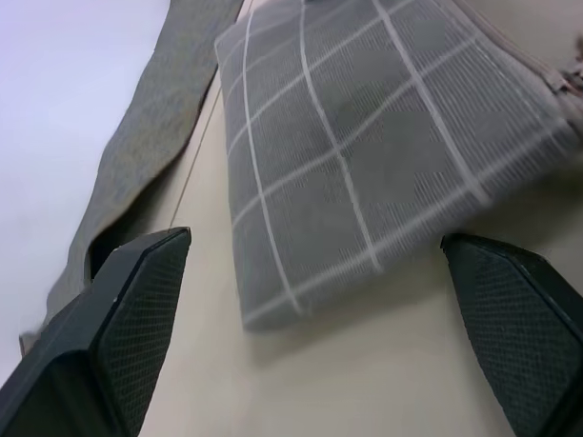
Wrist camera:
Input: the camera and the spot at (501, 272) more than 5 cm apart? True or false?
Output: True.
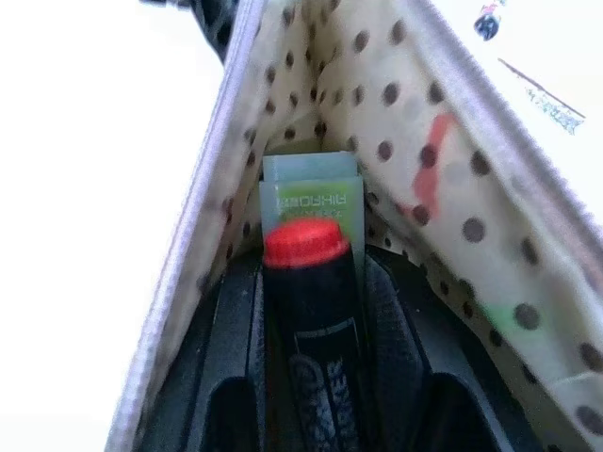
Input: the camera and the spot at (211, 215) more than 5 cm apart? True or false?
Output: True.
